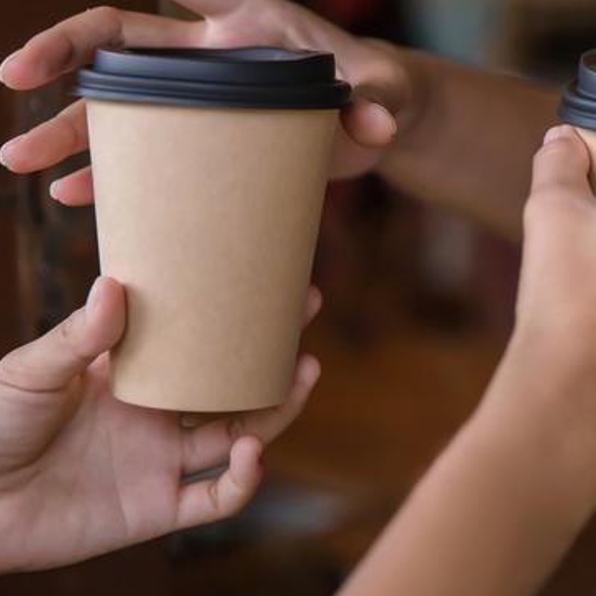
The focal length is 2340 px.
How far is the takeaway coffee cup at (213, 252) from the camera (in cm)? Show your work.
Edges: (213, 49), (213, 415)
Physical size ≈ 12.1 cm
Apparent size = 415 − 49 = 366 px
Distance = focal length × physical size ÷ apparent size = 2340 × 12.1 ÷ 366 = 77.4 cm
